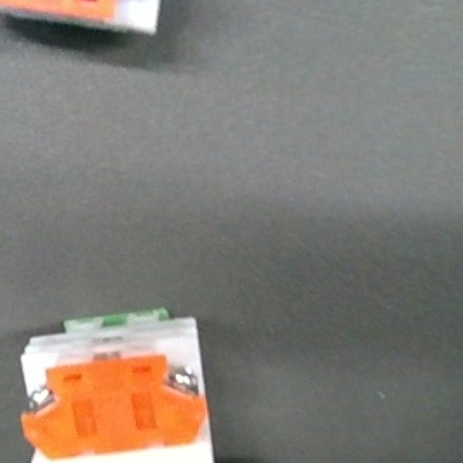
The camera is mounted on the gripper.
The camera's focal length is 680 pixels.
breadth of the orange block at [115, 404] ... 19 mm
longest side of the orange block at [115, 404] ... 37 mm
